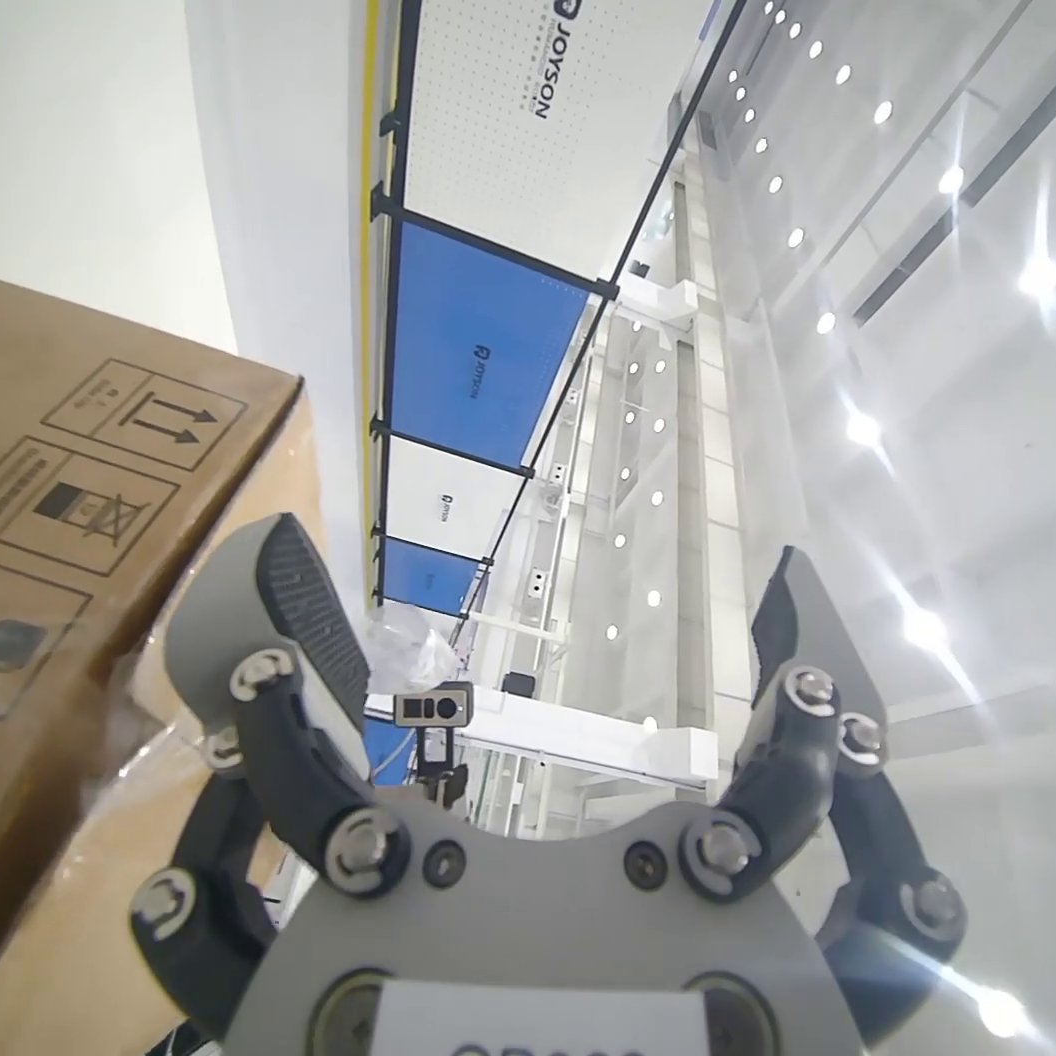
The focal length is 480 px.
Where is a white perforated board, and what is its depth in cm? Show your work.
Position in the image: (546, 177)
Edges: (416, 61), (653, 140)
Size in pixels = √((653 - 416)² + (140 - 61)²) = 250 px
Physical size ≈ 92.9 cm
Distance from the camera = focal length · physical size / size in pixels = 480 · 92.9 / 250 = 178.4 cm
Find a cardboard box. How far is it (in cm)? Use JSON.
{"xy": [70, 449], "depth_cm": 13.3}
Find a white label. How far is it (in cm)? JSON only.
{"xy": [421, 1017], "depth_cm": 4.5}
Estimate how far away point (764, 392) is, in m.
5.411
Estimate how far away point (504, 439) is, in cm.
313.5
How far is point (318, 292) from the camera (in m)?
1.867
